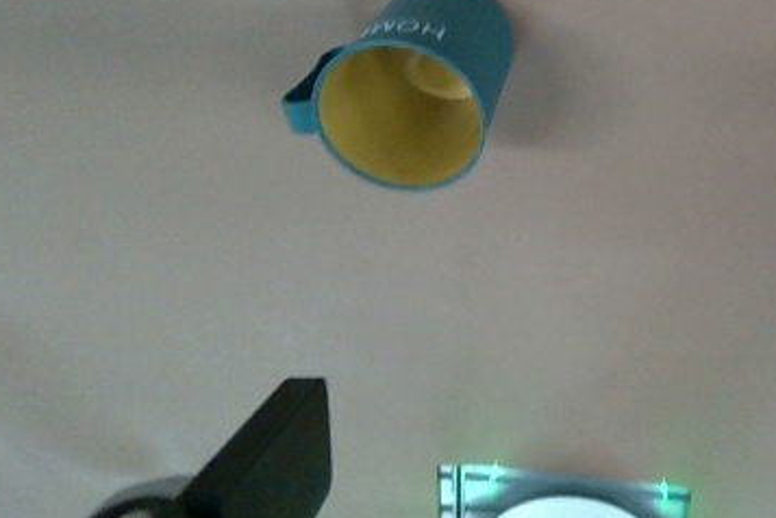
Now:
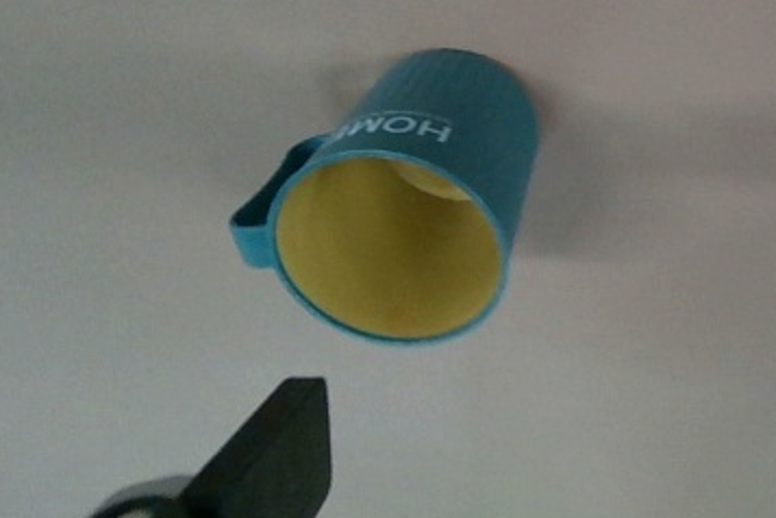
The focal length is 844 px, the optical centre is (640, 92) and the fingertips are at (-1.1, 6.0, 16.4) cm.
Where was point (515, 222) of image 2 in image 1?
[494, 102]
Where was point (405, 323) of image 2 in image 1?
[411, 174]
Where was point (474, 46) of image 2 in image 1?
out of view
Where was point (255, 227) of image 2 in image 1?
[302, 102]
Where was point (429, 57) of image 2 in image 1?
out of view
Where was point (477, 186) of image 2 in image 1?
[467, 72]
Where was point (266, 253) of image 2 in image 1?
[310, 122]
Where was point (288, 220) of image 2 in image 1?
[327, 96]
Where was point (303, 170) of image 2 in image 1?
[337, 58]
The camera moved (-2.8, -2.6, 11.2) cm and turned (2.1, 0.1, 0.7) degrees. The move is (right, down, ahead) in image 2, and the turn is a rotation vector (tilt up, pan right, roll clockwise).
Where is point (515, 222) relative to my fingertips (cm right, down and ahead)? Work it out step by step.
In image 1: (494, 102)
Lens distortion: small
Without the rotation = (494, 102) rotated by (-2.1, -0.1, -0.7) degrees = (493, 135)
Disparity in y = 135 − 222 = -87 px
Pixels from centre = 135 − 92 = 43 px
Depth = (focal length × move down − pixels from centre × move ahead) / disparity = (844 × (-2.6) − 43 × 11.2) / (-87) = (-2194.4 − 481.6) / (-87) = -2676 / (-87) = 30.8 cm
Right of the camera = (x − centre x) × depth / focal length = (515 − 640) × 30.8 / 844 = -4.6 cm
Down from the camera = (y − centre y) × depth / focal length = (222 − 92) × 30.8 / 844 = 4.7 cm
From the fingertips = (right, down, depth) − fingertips = (-4.6, 4.7, 30.8) − (-1.1, 6.0, 16.4) = (-3.5, -1.3, 14.4) cm
Between the fingers? no
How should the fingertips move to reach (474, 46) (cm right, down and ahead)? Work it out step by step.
In image 1: out of view, so can't triangulate
Estimated depth ≈ 35.6 cm
Right of the camera = (x − centre x) × depth / focal length = (474 − 640) × 35.6 / 844 = -7.0 cm
Down from the camera = (y − centre y) × depth / focal length = (46 − 92) × 35.6 / 844 = -1.9 cm
From the fingertips = (right, down, depth) − fingertips = (-7.0, -1.9, 35.6) − (-1.1, 6.0, 16.4) = (-5.9, -7.9, 19.2) cm
Between the fingers? no
